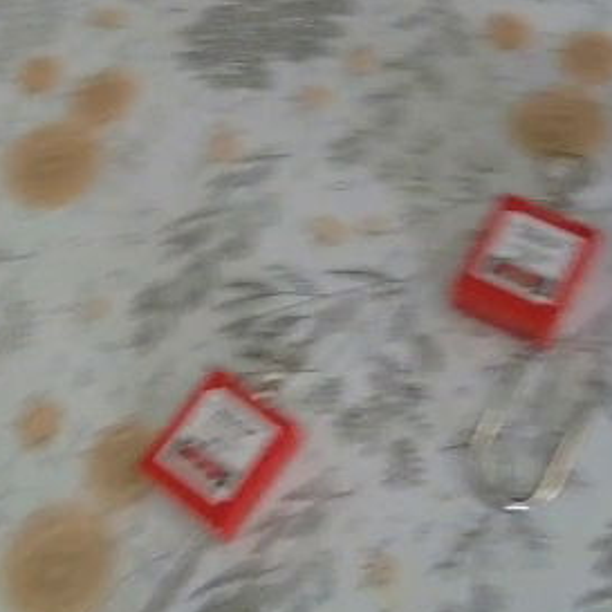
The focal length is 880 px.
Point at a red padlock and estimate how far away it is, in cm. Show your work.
Position in the image: (227, 444)
Edges: (182, 504), (261, 400)
Apparent span = sqrt((261 - 182)**2 + (504 - 400)**2) = 131 px
True span ~ 4.3 cm
Depth = focal length * true span / apparent span = 880 * 4.3 / 131 = 28.9 cm
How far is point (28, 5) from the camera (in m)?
0.453
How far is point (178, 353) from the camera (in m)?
0.338
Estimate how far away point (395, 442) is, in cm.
30.7
